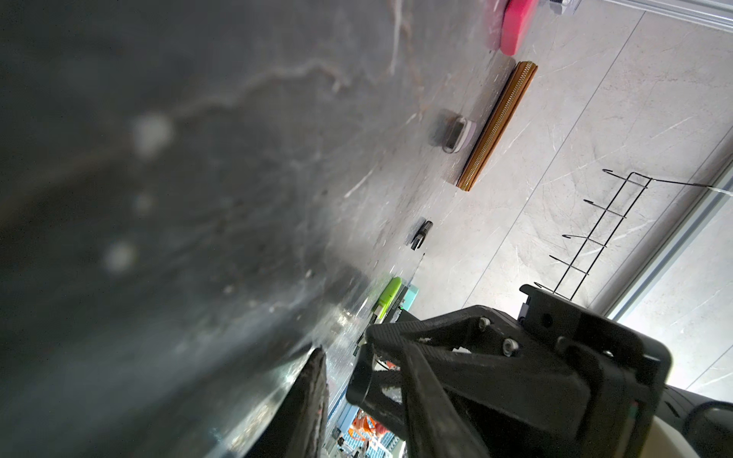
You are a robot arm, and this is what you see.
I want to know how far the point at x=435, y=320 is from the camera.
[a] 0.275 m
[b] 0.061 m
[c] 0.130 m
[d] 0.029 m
c
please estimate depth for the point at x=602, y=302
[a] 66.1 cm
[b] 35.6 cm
a
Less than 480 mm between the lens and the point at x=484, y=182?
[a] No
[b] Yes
a
